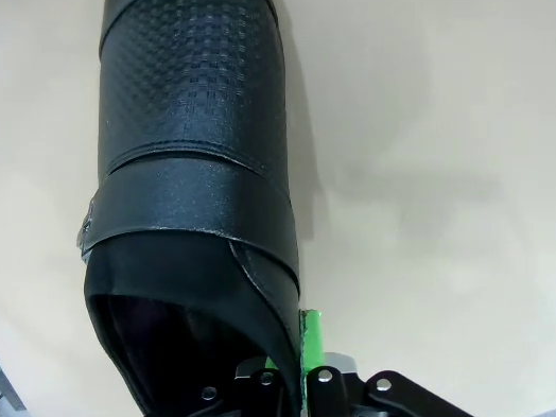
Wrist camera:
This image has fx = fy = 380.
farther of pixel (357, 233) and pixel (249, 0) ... pixel (357, 233)
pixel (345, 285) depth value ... 195 millimetres
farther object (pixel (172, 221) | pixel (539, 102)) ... pixel (539, 102)
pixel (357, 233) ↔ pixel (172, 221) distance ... 115 millimetres
